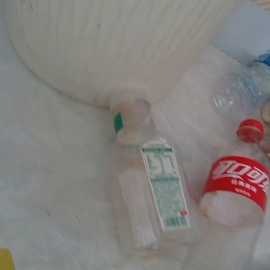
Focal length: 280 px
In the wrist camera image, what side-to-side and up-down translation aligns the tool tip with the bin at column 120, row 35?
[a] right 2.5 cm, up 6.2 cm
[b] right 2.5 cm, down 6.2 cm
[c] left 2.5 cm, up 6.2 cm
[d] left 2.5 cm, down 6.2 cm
c
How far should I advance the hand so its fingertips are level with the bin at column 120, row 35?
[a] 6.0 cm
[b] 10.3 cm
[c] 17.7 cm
c
